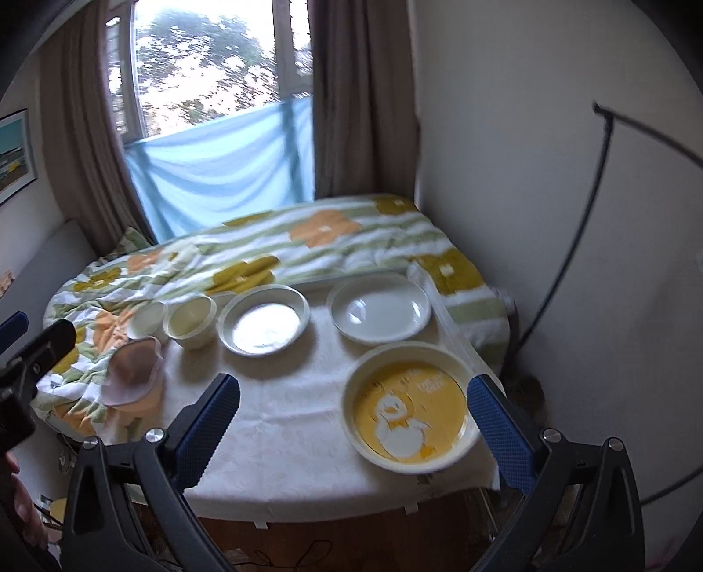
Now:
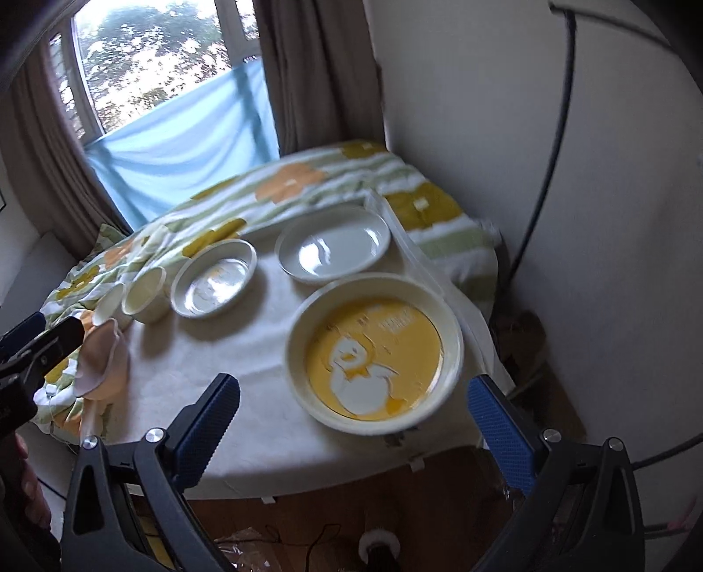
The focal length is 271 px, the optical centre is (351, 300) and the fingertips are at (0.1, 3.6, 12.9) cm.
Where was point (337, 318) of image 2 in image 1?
[383, 377]
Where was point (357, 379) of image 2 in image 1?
[398, 429]
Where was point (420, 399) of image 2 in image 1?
[448, 448]
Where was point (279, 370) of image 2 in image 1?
[328, 415]
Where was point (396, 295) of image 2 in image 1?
[432, 363]
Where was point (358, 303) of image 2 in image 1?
[401, 366]
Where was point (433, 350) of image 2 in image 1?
[460, 411]
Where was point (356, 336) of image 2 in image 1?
[398, 394]
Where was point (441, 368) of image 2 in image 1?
[466, 426]
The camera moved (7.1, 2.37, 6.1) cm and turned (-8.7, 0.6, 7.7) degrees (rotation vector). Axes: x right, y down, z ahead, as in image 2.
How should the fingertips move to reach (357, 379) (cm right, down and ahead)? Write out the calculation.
Match in image 1: (398, 429)
Lens distortion: too large to triangulate
Depth ≈ 28.3 cm
Right of the camera ≈ 0.6 cm
Down from the camera ≈ 8.4 cm
Offset = (right, down, depth) − fingertips = (0.6, 8.4, 28.3) − (0.1, 3.6, 12.9) = (0.5, 4.8, 15.4) cm
Between the fingers? no
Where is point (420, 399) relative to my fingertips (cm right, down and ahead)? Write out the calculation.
Match in image 1: (448, 448)
Lens distortion: too large to triangulate
Depth ≈ 26.0 cm
Right of the camera ≈ 7.1 cm
Down from the camera ≈ 10.2 cm
Offset = (right, down, depth) − fingertips = (7.1, 10.2, 26.0) − (0.1, 3.6, 12.9) = (7.0, 6.6, 13.1) cm
Between the fingers? no
